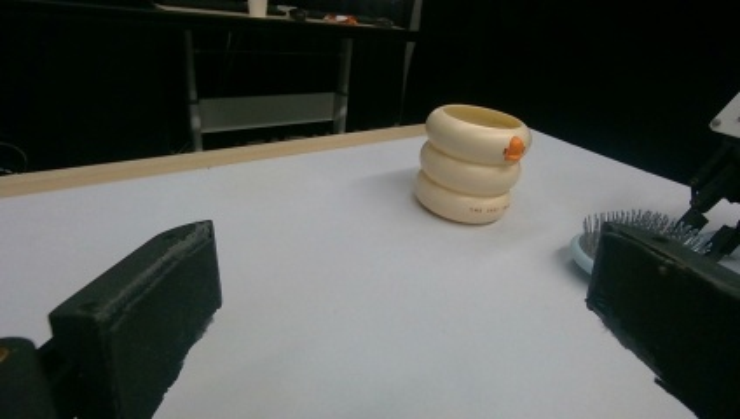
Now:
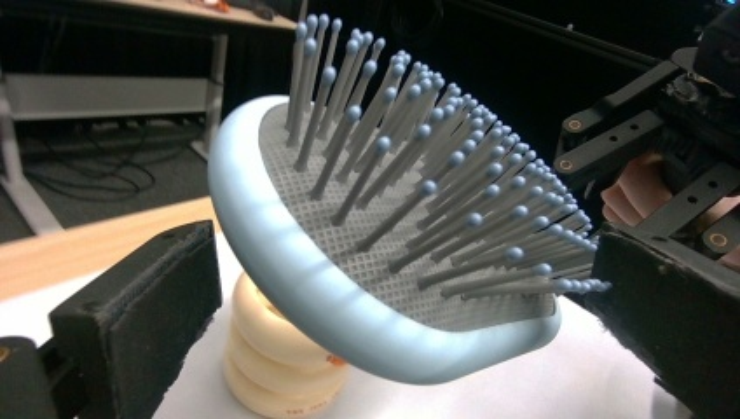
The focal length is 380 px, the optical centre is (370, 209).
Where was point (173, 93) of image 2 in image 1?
[308, 106]
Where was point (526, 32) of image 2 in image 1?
out of view
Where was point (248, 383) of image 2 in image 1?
[439, 190]
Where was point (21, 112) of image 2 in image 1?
[206, 127]
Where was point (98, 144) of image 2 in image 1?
hidden
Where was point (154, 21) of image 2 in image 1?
[306, 32]
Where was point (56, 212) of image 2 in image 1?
hidden
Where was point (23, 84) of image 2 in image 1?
[208, 105]
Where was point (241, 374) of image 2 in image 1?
[433, 185]
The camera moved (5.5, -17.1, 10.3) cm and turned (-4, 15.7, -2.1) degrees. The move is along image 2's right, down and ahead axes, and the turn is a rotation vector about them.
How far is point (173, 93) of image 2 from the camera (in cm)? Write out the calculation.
Match in image 1: (308, 106)
Lens distortion: small
Corrected for the turn = (308, 106) rotated by (4, -15.7, 2.1) degrees = (195, 62)
Parallax in y = 62 − 93 = -31 px
Pixels from centre = 62 − 209 = -147 px
Depth = (focal length × move down − pixels from centre × move ahead) ÷ parallax = (380 × (-17.1) − (-147) × 10.3) ÷ (-31) = (-6498 − (-1514.1)) ÷ (-31) = -4983.9 ÷ (-31) = 160.8 cm
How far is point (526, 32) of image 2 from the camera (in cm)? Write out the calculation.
Match in image 1: out of view, so can't triangulate
Depth ≈ 117.7 cm
